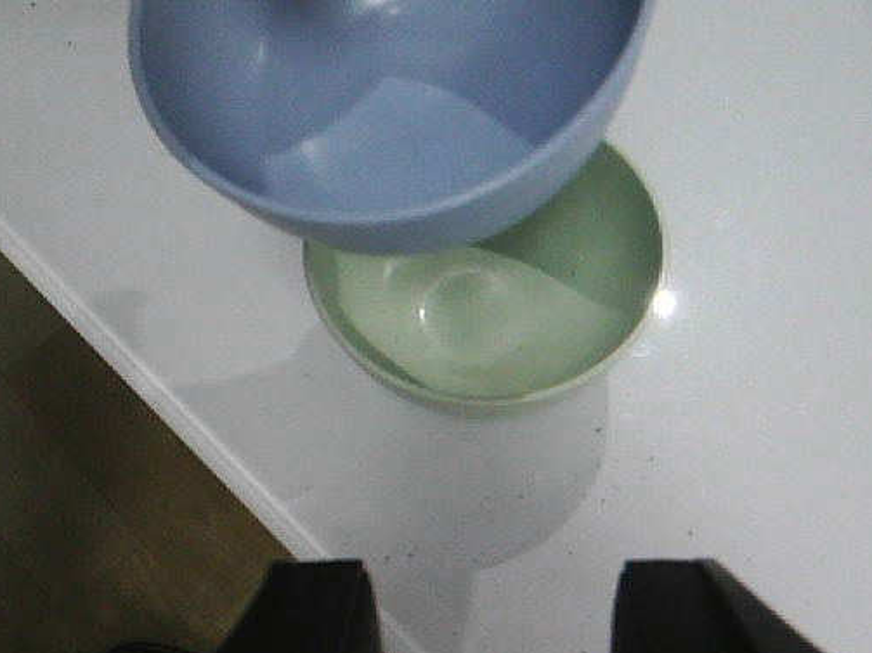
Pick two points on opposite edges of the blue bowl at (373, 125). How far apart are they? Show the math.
Real span ~ 11.6 cm
Opposite edges: (153, 126), (605, 126)
Span in the image = 605 - 153 = 452 px
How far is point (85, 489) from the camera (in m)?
1.133
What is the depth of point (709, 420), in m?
0.351
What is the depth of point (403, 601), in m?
0.319
